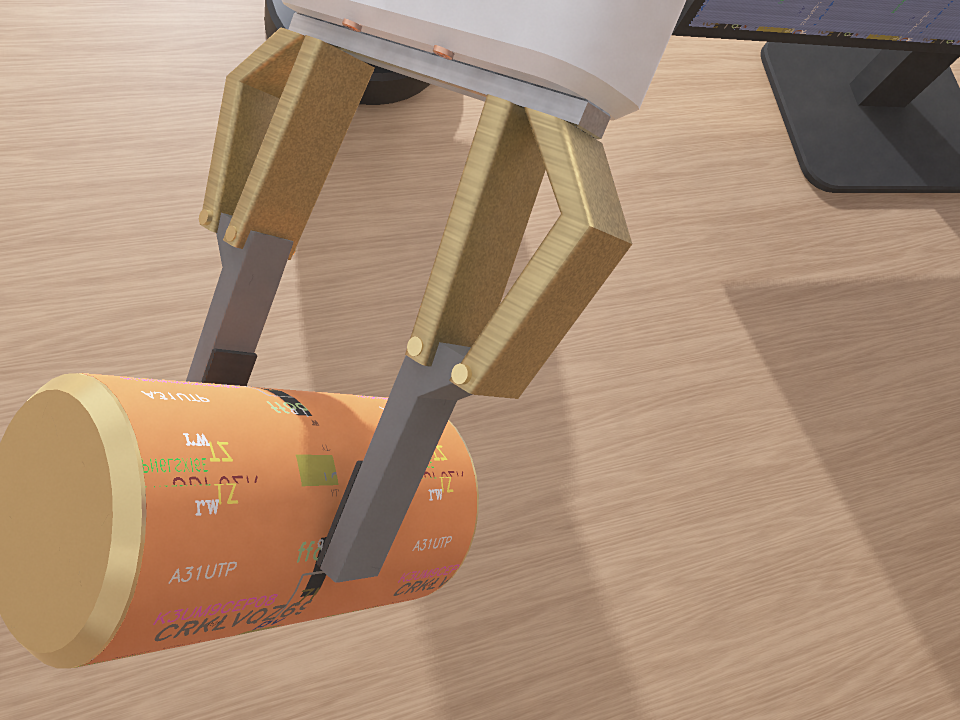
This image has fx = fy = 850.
What depth does the camera see the can at pixel (199, 514) at?
18.4 cm.
What depth does the camera see the surface at (884, 123) at?
79.1 cm.
What depth does the camera see the surface at (893, 189) at?
76.3 cm.
What depth does the camera see the surface at (932, 61) at?
74.7 cm.
What depth does the camera see the surface at (776, 48) at?
79.2 cm.
What depth does the camera see the surface at (267, 255) at?
24.7 cm.
